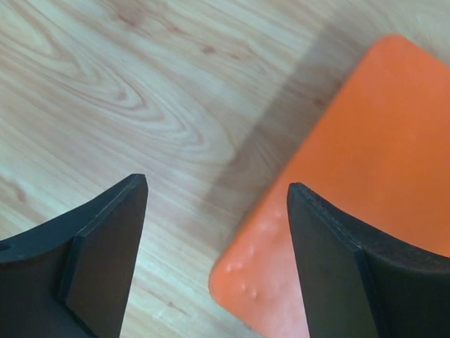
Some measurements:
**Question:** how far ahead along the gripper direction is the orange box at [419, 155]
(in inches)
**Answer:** About 2.1 in

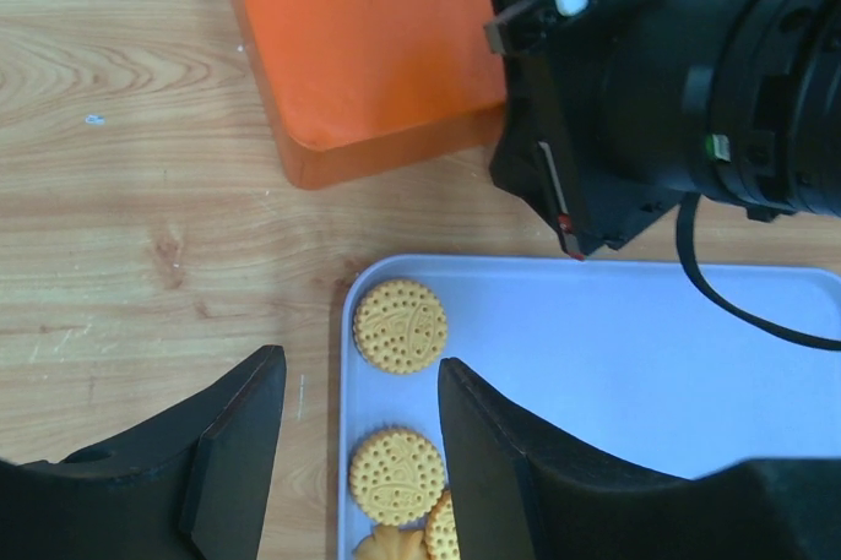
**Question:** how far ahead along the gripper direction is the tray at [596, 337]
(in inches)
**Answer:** About 3.6 in

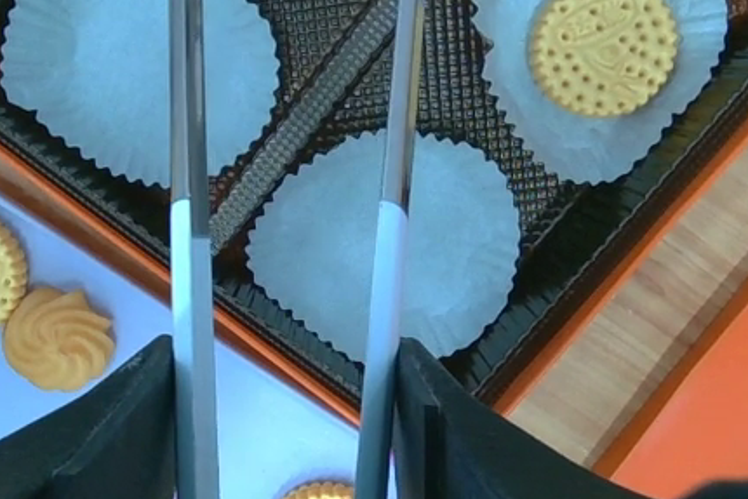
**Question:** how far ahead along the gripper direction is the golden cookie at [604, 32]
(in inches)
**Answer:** About 5.4 in

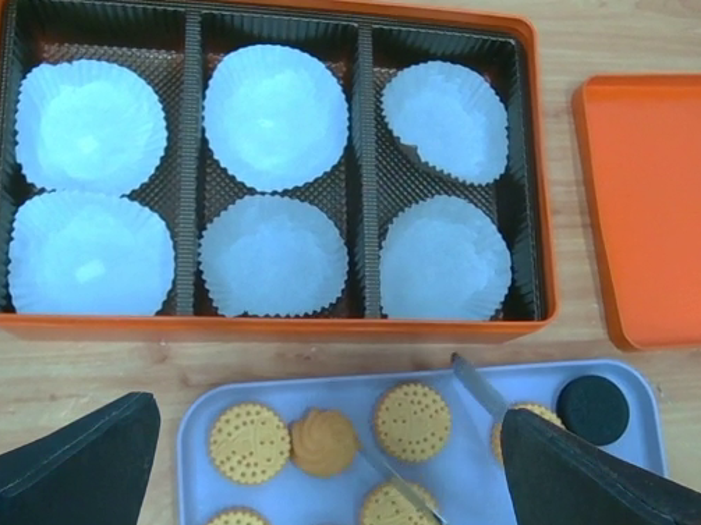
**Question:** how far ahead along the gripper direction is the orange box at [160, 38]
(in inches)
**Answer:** About 11.8 in

